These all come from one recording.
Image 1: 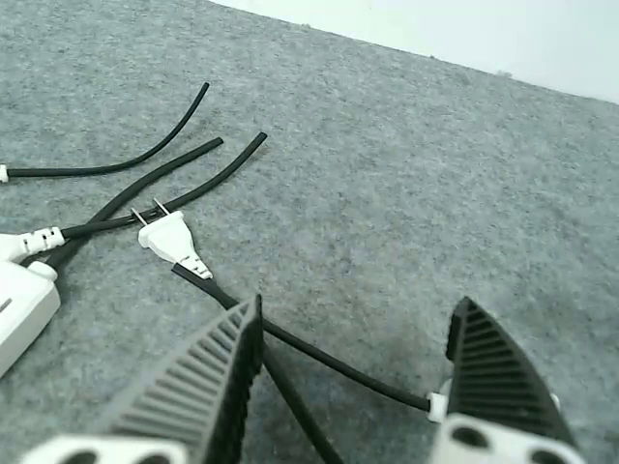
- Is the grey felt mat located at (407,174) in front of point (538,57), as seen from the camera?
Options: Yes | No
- Yes
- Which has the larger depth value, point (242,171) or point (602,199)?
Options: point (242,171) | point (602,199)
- point (602,199)
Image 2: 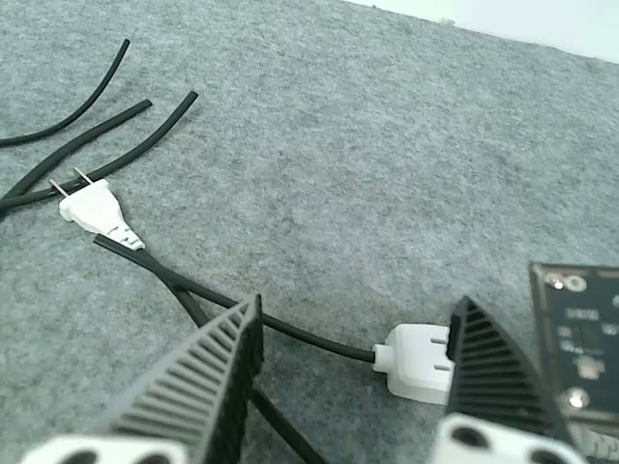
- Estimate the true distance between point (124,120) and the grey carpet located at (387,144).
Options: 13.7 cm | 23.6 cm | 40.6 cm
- 13.7 cm
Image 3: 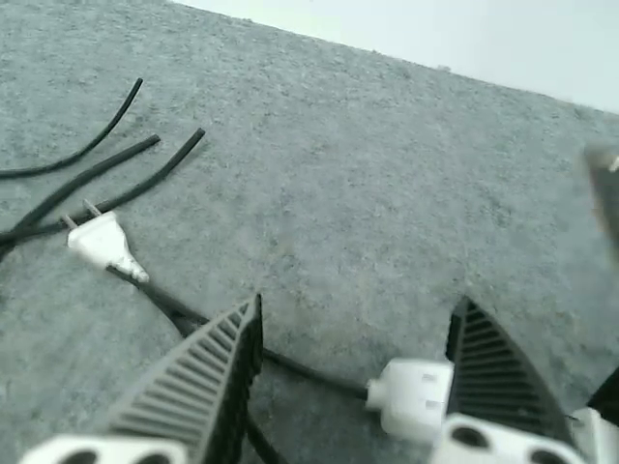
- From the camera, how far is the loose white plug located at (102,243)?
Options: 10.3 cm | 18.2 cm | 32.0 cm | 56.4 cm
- 18.2 cm
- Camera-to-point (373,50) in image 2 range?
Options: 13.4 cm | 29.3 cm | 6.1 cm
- 29.3 cm
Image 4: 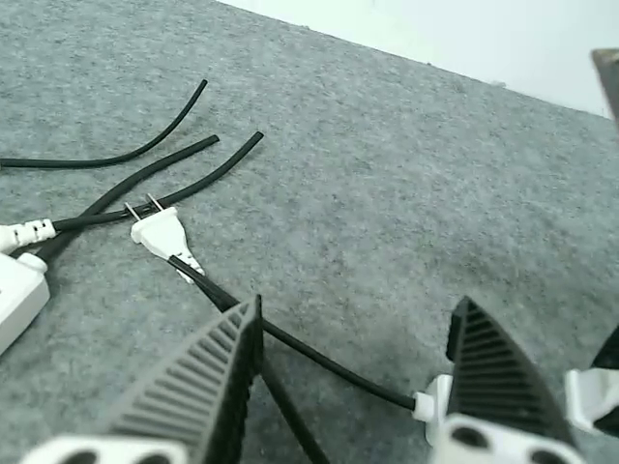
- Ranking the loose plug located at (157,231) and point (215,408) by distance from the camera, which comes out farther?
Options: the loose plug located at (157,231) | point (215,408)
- the loose plug located at (157,231)
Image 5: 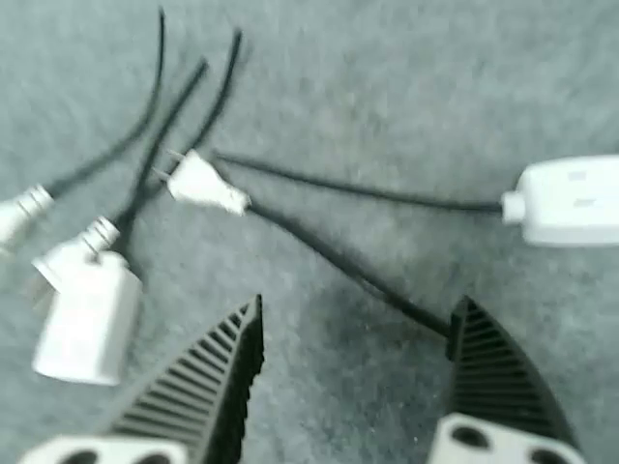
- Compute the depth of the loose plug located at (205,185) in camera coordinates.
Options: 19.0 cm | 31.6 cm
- 19.0 cm
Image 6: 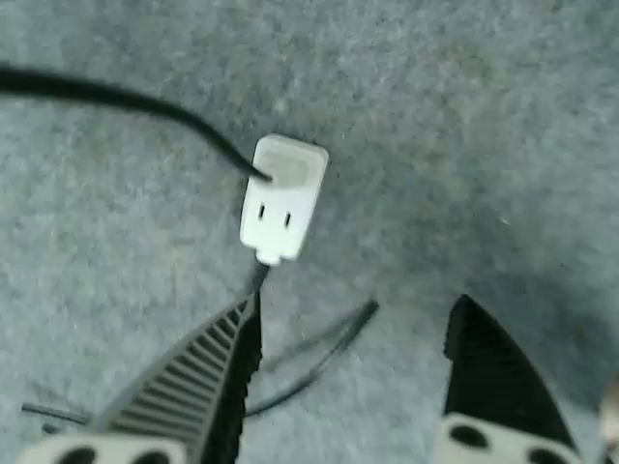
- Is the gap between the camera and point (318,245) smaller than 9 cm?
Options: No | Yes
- No
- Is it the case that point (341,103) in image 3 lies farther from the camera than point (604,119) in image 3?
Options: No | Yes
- No
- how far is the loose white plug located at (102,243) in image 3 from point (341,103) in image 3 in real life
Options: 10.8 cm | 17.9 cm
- 17.9 cm
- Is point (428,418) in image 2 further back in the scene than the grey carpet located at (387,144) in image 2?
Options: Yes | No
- No
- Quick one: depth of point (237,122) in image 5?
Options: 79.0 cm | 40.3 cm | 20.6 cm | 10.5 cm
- 20.6 cm
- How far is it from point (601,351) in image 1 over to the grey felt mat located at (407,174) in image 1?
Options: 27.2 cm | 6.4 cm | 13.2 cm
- 13.2 cm
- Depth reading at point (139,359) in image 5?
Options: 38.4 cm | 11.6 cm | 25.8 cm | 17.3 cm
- 17.3 cm
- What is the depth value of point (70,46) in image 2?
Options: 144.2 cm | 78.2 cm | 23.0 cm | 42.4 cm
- 23.0 cm
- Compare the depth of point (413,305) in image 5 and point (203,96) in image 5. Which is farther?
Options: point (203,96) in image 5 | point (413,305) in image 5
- point (203,96) in image 5
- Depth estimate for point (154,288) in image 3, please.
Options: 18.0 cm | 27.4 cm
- 18.0 cm
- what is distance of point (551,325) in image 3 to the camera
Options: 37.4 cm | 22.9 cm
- 22.9 cm
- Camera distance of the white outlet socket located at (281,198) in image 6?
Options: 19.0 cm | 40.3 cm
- 19.0 cm
